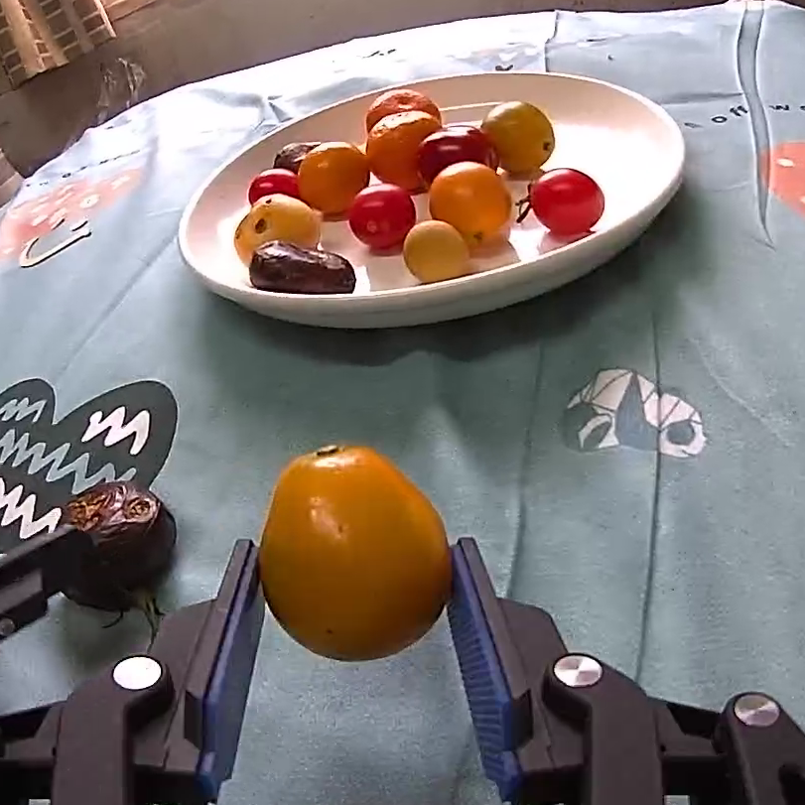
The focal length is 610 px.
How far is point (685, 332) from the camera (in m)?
0.186
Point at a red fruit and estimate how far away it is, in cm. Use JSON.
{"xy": [381, 213], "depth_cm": 26.1}
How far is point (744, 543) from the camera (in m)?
0.130
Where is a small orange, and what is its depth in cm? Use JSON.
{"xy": [393, 101], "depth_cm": 33.0}
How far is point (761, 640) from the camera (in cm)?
11.2
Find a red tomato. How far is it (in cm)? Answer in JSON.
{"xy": [569, 204], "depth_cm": 23.1}
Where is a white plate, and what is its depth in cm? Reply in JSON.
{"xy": [613, 133], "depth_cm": 28.3}
